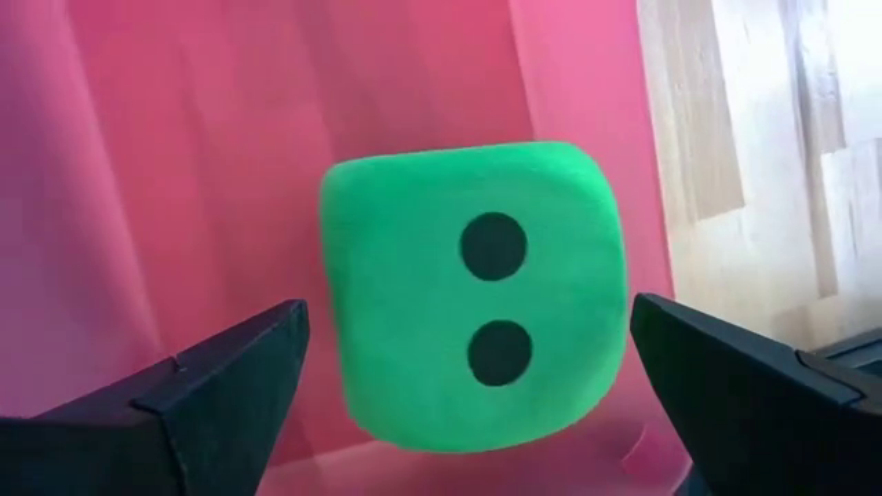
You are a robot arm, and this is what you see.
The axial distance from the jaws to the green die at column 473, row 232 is 7 millimeters.
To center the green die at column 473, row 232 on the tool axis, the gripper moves 2 millimeters left and 21 millimeters up.
